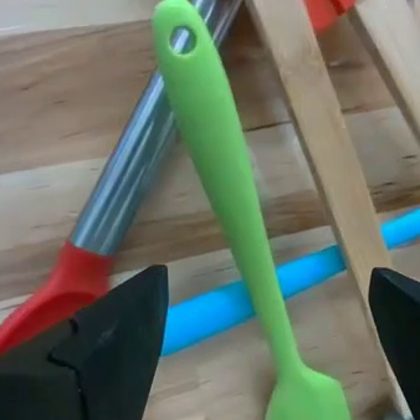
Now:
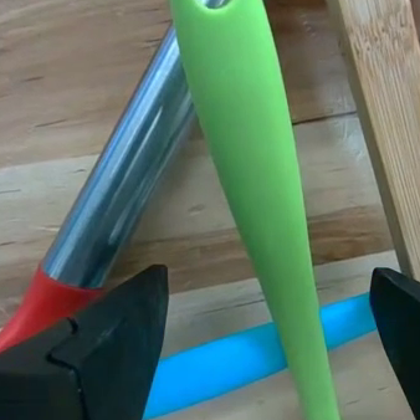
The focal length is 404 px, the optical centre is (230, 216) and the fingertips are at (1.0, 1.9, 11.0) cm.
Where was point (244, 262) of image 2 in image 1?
[221, 235]
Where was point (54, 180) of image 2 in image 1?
[74, 177]
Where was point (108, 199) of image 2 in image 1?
[115, 190]
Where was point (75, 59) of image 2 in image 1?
[89, 87]
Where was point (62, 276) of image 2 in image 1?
[84, 250]
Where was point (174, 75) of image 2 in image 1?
[162, 97]
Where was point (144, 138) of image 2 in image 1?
[141, 144]
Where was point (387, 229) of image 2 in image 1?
[323, 209]
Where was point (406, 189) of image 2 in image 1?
[332, 179]
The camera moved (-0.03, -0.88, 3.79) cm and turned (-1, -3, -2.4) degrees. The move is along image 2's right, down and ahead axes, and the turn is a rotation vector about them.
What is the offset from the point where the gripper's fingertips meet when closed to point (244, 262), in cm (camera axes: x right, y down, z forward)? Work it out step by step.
Same point in image 1: (221, 235)
Lens distortion: small
With the camera's turn undone = (221, 235) rotated by (1, 3, 2.4) degrees = (242, 228)
Disparity in y = 228 − 262 = -34 px
Pixels from centre = 228 − 216 = 12 px
Depth = (focal length × move down − pixels from centre × move ahead) ÷ disparity = (404 × (-0.88) − 12 × 3.79) ÷ (-34) = (-355.52 − 45.48) ÷ (-34) = -401 ÷ (-34) = 11.8 cm
Right of the camera = (x − centre x) × depth ÷ focal length = (244 − 230) × 11.8 ÷ 404 = 0.4 cm
Down from the camera = (y − centre y) × depth ÷ focal length = (262 − 216) × 11.8 ÷ 404 = 1.3 cm
Offset = (right, down, depth) − fingertips = (0.4, 1.3, 11.8) − (1.0, 1.9, 11.0) = (-0.6, -0.6, 0.8) cm
Is that point where the fingertips would close? maybe
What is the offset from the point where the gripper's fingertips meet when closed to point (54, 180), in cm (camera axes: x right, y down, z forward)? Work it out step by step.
Same point in image 1: (74, 177)
Lens distortion: small
With the camera's turn undone = (74, 177) rotated by (1, 3, 2.4) degrees = (99, 165)
Disparity in x = 99 − 54 = 45 px
Pixels from centre = 99 − 230 = -131 px
Depth = (focal length × move right − pixels from centre × move ahead) ÷ disparity = (404 × (-0.03) − (-131) × 3.79) ÷ 45 = (-12.12 − (-496.49)) ÷ 45 = 484.37 ÷ 45 = 10.8 cm
Right of the camera = (x − centre x) × depth ÷ focal length = (54 − 230) × 10.8 ÷ 404 = -4.7 cm
Down from the camera = (y − centre y) × depth ÷ focal length = (180 − 216) × 10.8 ÷ 404 = -1.0 cm
Offset = (right, down, depth) − fingertips = (-4.7, -1.0, 10.8) − (1.0, 1.9, 11.0) = (-5.7, -2.9, -0.2) cm
Is that point where the fingertips would close? no
